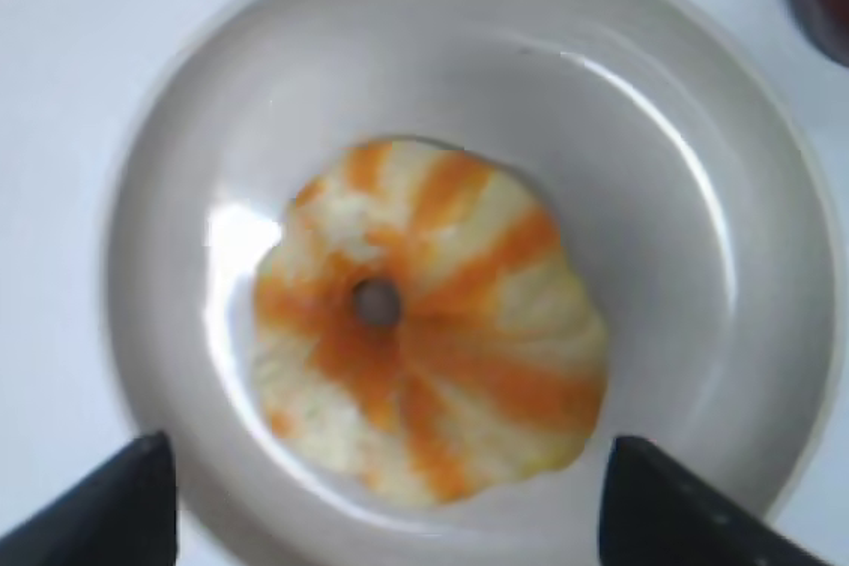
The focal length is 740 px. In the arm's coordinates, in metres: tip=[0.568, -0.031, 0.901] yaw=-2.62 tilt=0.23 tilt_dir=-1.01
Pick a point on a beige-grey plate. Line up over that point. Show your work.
Beige-grey plate: pixel (559, 69)
Going straight down, the gripper lands at: (383, 350)
Gap right in the picture ≈ 0.050 m
Gap up in the picture ≈ 0.088 m
Picture right, in the arm's axes = (cos(yaw), sin(yaw)) = (cos(-2.62), sin(-2.62)) = (-0.867, -0.498)
Picture up, in the arm's axes = (-sin(yaw), cos(yaw)) = (0.498, -0.867)
Move = gap right × picture right + gap up × picture up = 0.050 × (-0.867, -0.498) + 0.088 × (0.498, -0.867) = (0.000, -0.101) m
Goal = tip + move = (0.568, -0.031) + (0.000, -0.101) = (0.568, -0.132) m
Distance to move = √(0.000² + (-0.101)²) = 0.101 m
Lined up before moving (within 0.02 m)? 0.101 ≥ 0.02, so no
